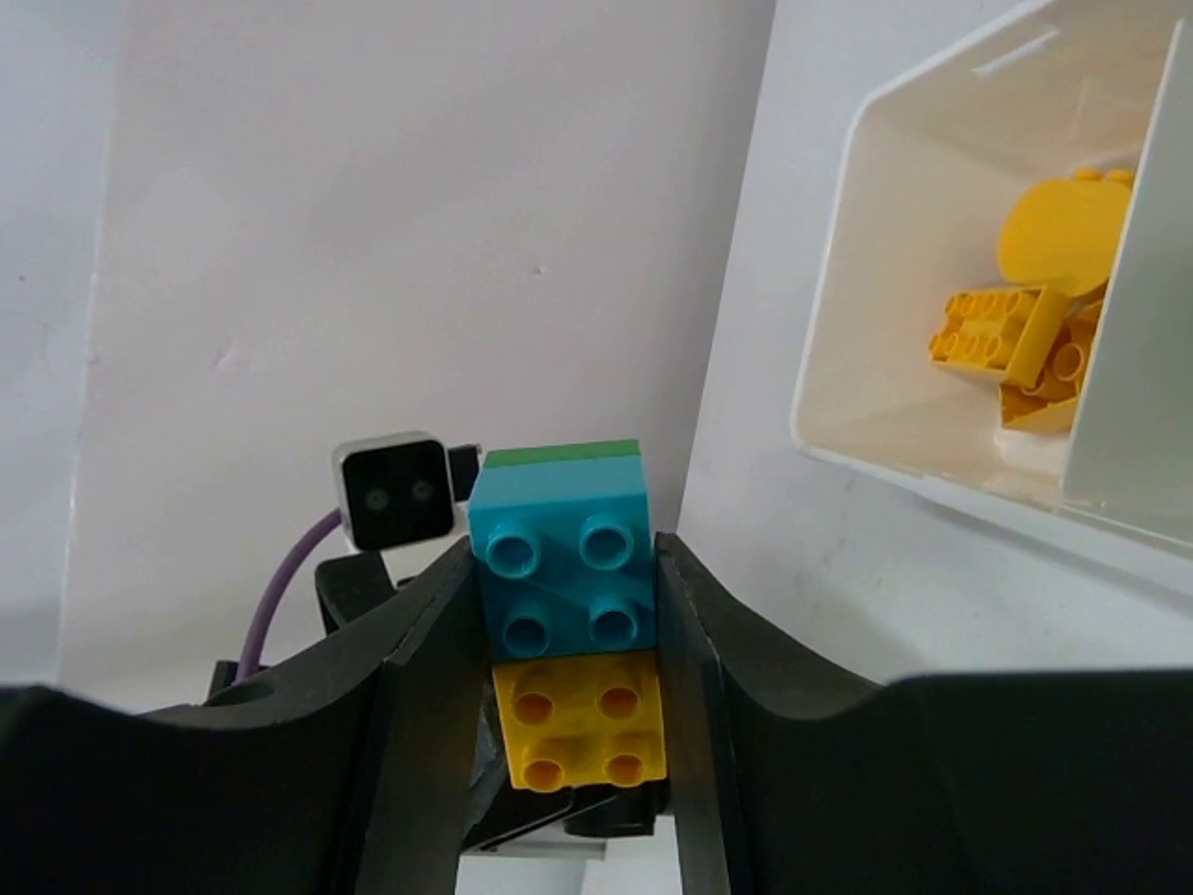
How wide does the cyan lego near 562,530 measure? No need to be exact.
=> 3cm.
What's the camera's distance to the cyan lego near 562,530? No need to be exact.
=> 13cm.
Guess how far the green brick is from the lens. No need to be exact.
=> 15cm.
The yellow lego near 582,716 to the green brick near 593,448, how far? No need to be exact.
=> 5cm.
